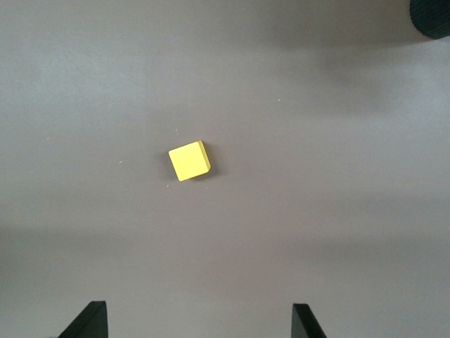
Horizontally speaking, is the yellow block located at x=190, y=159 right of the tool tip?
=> no
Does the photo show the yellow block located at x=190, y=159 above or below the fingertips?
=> above
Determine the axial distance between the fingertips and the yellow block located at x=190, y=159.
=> 32.4 cm
